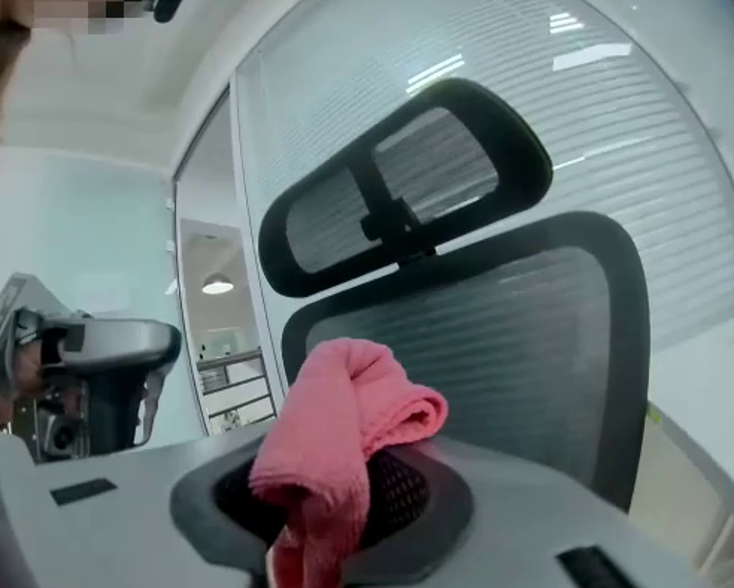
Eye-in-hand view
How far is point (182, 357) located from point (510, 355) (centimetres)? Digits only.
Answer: 148.2
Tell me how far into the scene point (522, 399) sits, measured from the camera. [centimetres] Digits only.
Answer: 22.1
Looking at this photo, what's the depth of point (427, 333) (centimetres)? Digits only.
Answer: 29.7
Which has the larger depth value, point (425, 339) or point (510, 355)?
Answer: point (425, 339)
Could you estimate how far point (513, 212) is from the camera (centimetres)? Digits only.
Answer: 21.4
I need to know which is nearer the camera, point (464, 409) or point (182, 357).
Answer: point (464, 409)
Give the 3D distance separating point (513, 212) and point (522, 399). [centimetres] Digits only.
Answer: 20.1
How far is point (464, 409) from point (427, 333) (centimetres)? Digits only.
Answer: 10.7
